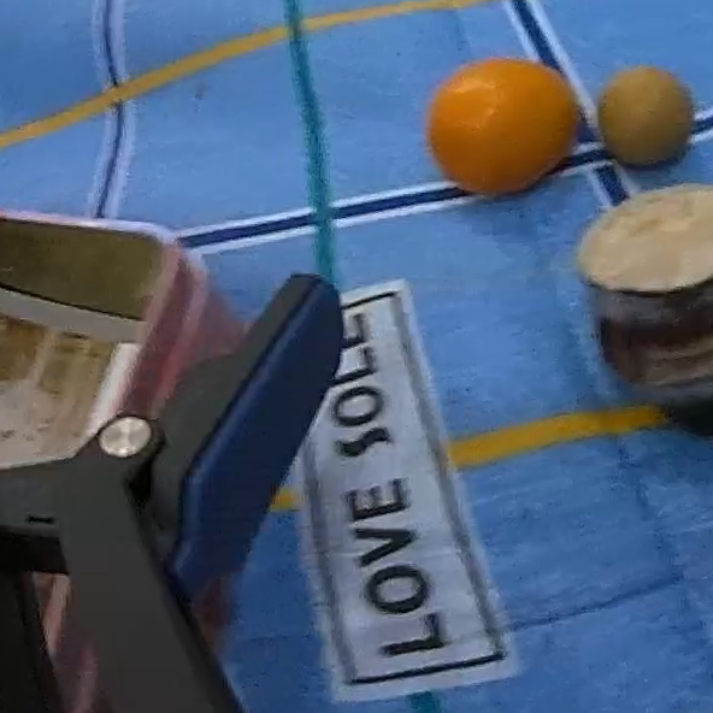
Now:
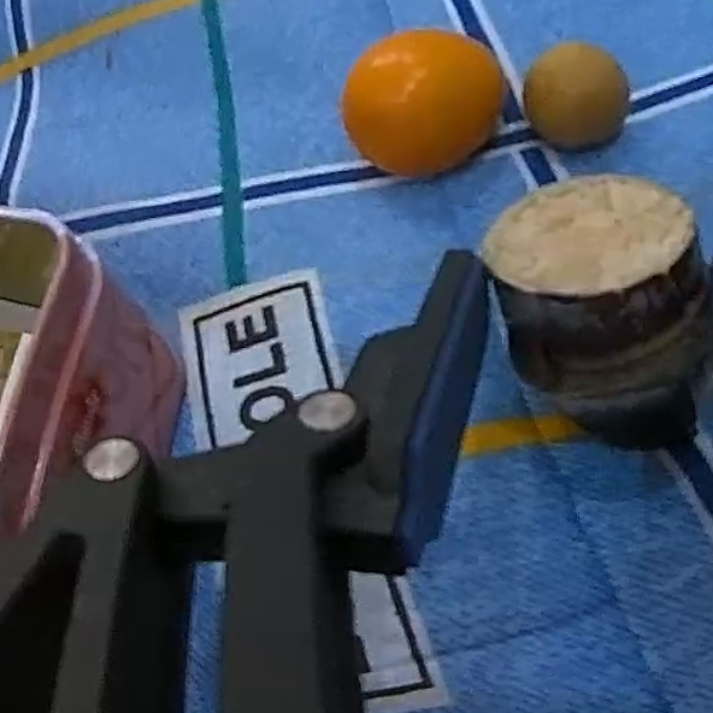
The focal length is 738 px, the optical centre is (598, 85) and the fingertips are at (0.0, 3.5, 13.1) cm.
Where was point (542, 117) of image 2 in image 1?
[614, 137]
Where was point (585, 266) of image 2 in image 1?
[665, 265]
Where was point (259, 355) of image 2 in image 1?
[351, 358]
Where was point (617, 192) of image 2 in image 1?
[698, 198]
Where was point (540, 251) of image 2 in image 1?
[626, 252]
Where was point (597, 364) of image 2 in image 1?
[675, 354]
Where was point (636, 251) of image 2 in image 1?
[711, 250]
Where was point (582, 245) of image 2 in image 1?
[663, 245]
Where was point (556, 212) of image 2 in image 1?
[643, 216]
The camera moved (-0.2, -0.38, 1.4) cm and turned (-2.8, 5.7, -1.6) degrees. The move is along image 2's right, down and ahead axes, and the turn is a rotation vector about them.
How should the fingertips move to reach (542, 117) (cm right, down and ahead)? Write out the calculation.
In image 1: (614, 137)
Lens distortion: small
Without the rotation = (614, 137) rotated by (2.8, -5.7, 1.6) degrees = (540, 100)
Shift in y = 100 - 117 = -17 px
Pixels from centre = 100 - 85 = 15 px
Depth = (focal length · move down - pixels from centre · move ahead) / shift = (738 · (-0.38) - 15 · 1.4) / (-17) = (-280.44 - 21) / (-17) = -301.44 / (-17) = 17.7 cm
Right of the camera = (x - centre x) · depth / focal length = (542 - 598) · 17.7 / 738 = -1.3 cm
Down from the camera = (y - centre y) · depth / focal length = (117 - 85) · 17.7 / 738 = 0.8 cm
From the fingertips = (right, down, depth) - fingertips = (-1.3, 0.8, 17.7) - (0.0, 3.5, 13.1) = (-1.3, -2.7, 4.6) cm
Between the fingers? no
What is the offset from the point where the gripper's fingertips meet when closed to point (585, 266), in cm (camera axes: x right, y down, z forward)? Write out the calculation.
In image 1: (665, 265)
Lens distortion: small
Without the rotation = (665, 265) rotated by (2.8, -5.7, 1.6) degrees = (587, 227)
Shift in y = 227 - 266 = -39 px
Pixels from centre = 227 - 85 = 142 px
Depth = (focal length · move down - pixels from centre · move ahead) / shift = (738 · (-0.38) - 142 · 1.4) / (-39) = (-280.44 - 198.8) / (-39) = -479.24 / (-39) = 12.3 cm
Right of the camera = (x - centre x) · depth / focal length = (585 - 598) · 12.3 / 738 = -0.2 cm
Down from the camera = (y - centre y) · depth / focal length = (266 - 85) · 12.3 / 738 = 3.0 cm
From the fingertips = (right, down, depth) - fingertips = (-0.2, 3.0, 12.3) - (0.0, 3.5, 13.1) = (-0.2, -0.5, -0.8) cm
Between the fingers? yes
